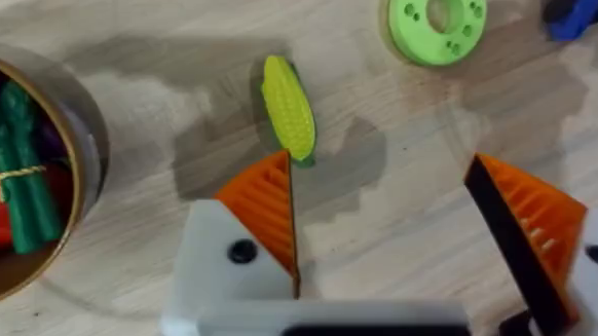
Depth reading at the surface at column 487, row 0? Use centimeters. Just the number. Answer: 39.2
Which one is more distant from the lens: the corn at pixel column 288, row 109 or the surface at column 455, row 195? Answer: surface at column 455, row 195
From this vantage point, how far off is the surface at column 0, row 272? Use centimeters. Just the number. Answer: 21.9
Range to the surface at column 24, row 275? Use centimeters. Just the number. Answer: 20.8
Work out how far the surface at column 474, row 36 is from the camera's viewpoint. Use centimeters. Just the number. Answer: 35.2
